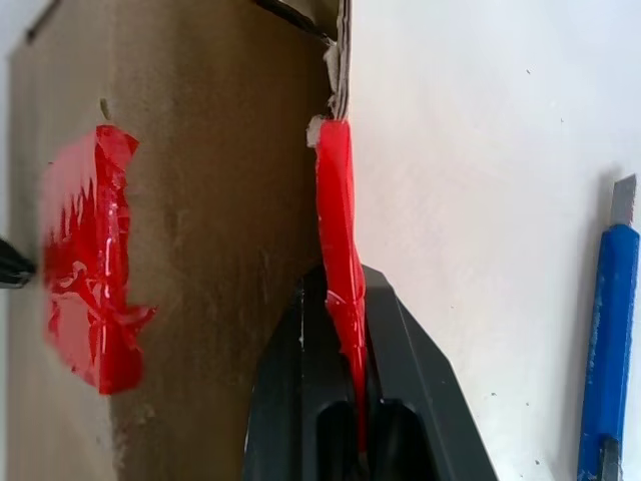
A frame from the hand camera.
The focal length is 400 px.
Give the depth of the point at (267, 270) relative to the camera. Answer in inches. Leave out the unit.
4

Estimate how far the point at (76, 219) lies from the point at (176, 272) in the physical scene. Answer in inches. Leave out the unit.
1

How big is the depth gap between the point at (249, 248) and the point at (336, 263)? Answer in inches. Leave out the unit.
1

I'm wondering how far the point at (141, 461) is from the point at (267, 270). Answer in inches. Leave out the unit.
2

